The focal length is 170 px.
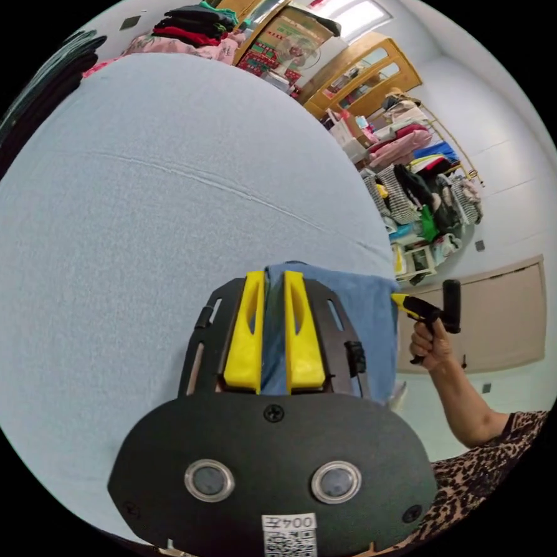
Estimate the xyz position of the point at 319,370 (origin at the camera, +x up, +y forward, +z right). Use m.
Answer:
(-0.038, 0.066, 0.017)

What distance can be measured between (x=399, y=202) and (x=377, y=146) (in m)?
0.97

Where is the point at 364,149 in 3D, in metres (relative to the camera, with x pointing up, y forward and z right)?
(1.453, 1.533, 0.986)

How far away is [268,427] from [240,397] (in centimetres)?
1.4

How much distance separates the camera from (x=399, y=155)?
1330 mm

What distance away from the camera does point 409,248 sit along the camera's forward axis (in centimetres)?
144.7

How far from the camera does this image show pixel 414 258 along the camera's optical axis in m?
1.43

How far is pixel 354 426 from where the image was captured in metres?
0.04

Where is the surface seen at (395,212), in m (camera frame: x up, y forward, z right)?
(0.500, 1.113, 0.896)

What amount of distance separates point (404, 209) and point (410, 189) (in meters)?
0.16

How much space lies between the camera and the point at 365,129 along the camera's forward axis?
138.5 centimetres

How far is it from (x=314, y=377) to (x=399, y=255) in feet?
5.75

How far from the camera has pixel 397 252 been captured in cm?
141.8

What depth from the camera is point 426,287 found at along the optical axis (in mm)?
1499

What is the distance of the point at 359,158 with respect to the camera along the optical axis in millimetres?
1684

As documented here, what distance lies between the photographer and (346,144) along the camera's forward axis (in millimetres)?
1530
